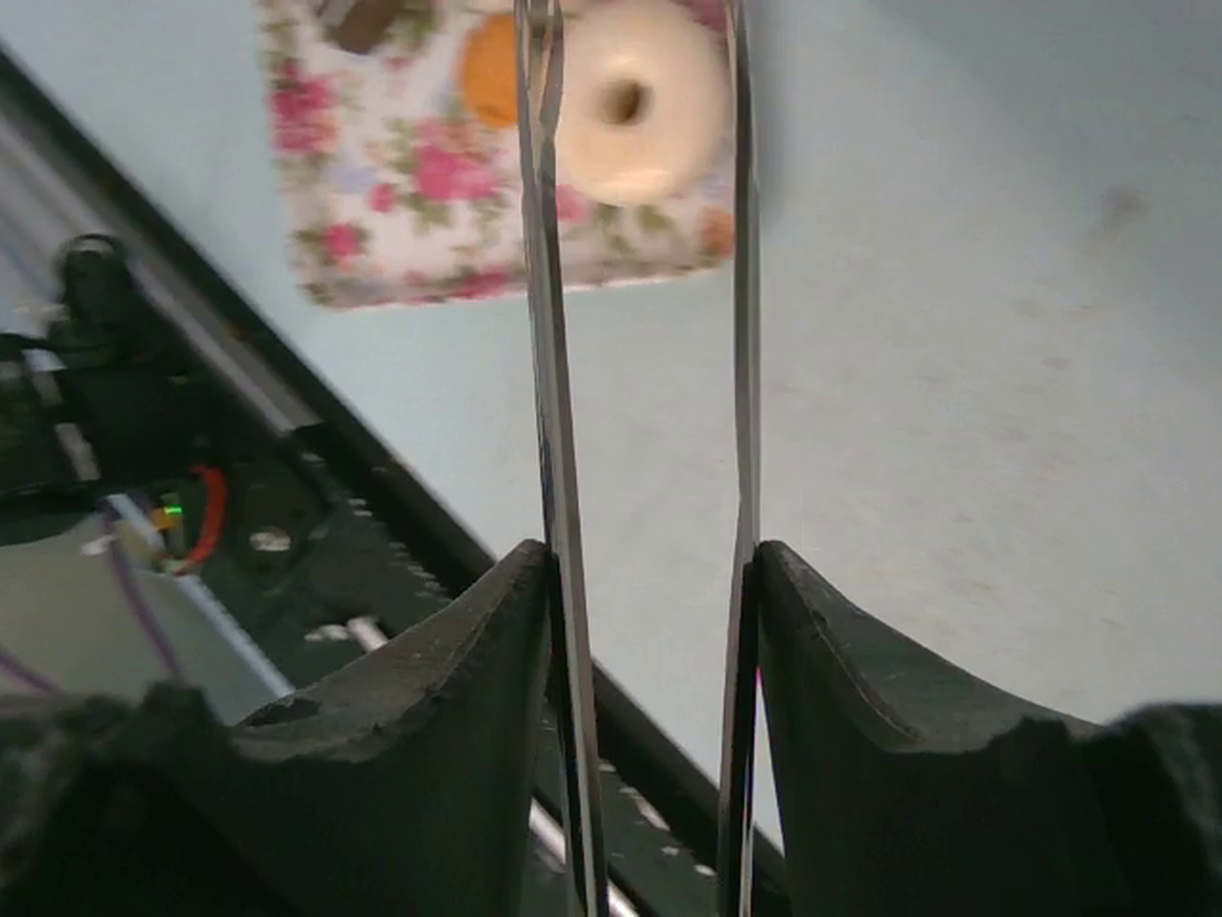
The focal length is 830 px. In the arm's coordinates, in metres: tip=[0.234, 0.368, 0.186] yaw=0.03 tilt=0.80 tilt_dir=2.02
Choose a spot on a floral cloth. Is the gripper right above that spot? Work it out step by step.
Floral cloth: pixel (396, 170)
Spot straight below the gripper: (841, 433)
Offset right in the picture: about -0.191 m
Offset up in the picture: about 0.108 m
Picture right, in the arm's axes = (cos(yaw), sin(yaw)) = (cos(0.03), sin(0.03)) = (1.000, 0.030)
Picture up, in the arm's axes = (-sin(yaw), cos(yaw)) = (-0.030, 1.000)
Move = offset right * picture right + offset up * picture up = -0.191 * (1.000, 0.030) + 0.108 * (-0.030, 1.000) = (-0.194, 0.102) m
New position = tip + move = (0.234, 0.368) + (-0.194, 0.102) = (0.040, 0.470) m
Length of the move = sqrt((-0.194)^2 + 0.102^2) = 0.219 m
Lined up (within 0.02 m)? 0.219 >= 0.02, so no
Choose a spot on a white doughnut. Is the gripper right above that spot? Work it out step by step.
White doughnut: pixel (644, 115)
Spot straight below the gripper: (841, 433)
Offset right in the picture: about -0.062 m
Offset up in the picture: about 0.112 m
Picture right, in the arm's axes = (cos(yaw), sin(yaw)) = (cos(0.03), sin(0.03)) = (1.000, 0.030)
Picture up, in the arm's axes = (-sin(yaw), cos(yaw)) = (-0.030, 1.000)
Move = offset right * picture right + offset up * picture up = -0.062 * (1.000, 0.030) + 0.112 * (-0.030, 1.000) = (-0.065, 0.110) m
New position = tip + move = (0.234, 0.368) + (-0.065, 0.110) = (0.169, 0.478) m
Length of the move = sqrt((-0.065)^2 + 0.110^2) = 0.128 m
Lined up (within 0.02 m)? 0.128 >= 0.02, so no
